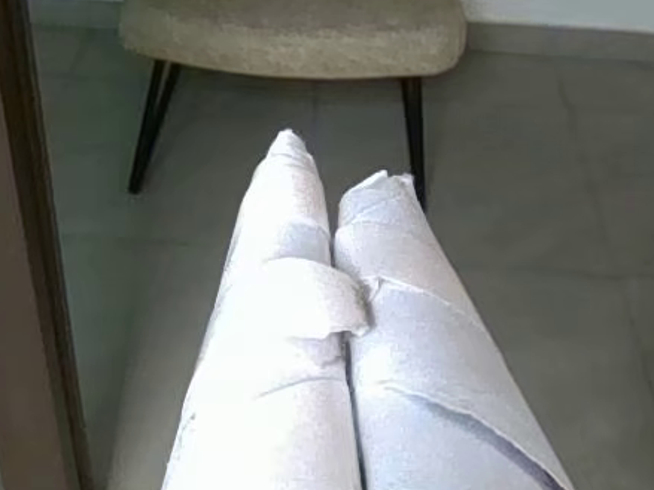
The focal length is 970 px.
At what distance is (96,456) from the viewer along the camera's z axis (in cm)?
145.5

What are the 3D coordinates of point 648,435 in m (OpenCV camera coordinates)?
(0.514, 0.309, 1.585)

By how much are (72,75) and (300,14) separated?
2.177 ft

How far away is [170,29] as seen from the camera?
69.97 inches

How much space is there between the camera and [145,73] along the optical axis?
2214 millimetres

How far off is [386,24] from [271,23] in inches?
8.24

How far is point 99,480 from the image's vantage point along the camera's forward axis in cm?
143.1

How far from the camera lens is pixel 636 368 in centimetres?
169.3

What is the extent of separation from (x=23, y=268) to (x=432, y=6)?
1140 mm

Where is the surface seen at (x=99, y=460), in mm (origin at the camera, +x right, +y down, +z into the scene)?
(-353, 334, 1452)

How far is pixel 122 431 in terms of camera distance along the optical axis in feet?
4.912

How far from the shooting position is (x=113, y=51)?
89.01 inches

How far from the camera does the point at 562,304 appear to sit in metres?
1.788

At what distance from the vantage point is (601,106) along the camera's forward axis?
2280 millimetres

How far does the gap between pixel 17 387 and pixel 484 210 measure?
1.138 m

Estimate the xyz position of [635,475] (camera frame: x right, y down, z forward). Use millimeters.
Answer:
(476, 361, 1526)
